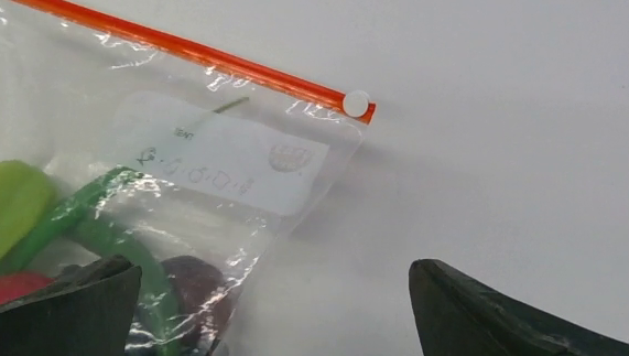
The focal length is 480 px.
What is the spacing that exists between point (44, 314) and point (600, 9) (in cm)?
50.0

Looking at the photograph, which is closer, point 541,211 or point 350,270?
point 350,270

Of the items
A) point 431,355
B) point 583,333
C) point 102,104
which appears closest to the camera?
point 583,333

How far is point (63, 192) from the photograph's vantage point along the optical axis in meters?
0.341

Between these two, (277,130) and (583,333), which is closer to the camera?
(583,333)

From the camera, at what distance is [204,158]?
14.37 inches

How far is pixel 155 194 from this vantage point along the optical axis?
1.160ft

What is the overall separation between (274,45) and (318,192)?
4.95 inches

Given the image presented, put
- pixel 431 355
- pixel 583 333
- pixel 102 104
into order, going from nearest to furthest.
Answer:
pixel 583 333, pixel 431 355, pixel 102 104

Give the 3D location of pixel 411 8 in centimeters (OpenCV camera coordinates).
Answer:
(8.1, -14.3, 41.8)

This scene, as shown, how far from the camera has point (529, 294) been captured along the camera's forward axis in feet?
1.248

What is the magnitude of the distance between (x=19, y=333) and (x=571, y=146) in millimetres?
430

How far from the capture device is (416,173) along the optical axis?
38.8cm

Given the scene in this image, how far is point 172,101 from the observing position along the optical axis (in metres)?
0.370

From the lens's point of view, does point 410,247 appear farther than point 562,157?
No

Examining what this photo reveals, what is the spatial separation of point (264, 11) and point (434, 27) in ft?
0.472

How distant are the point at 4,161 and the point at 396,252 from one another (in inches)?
11.60

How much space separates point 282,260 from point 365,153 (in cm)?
10.7

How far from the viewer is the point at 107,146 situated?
356 mm

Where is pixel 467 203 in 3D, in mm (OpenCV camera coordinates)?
(122, 21, 389)

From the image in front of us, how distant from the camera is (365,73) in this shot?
1.309 ft

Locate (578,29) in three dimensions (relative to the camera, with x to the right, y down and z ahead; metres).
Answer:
(0.230, -0.129, 0.437)

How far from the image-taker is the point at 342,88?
0.393 m
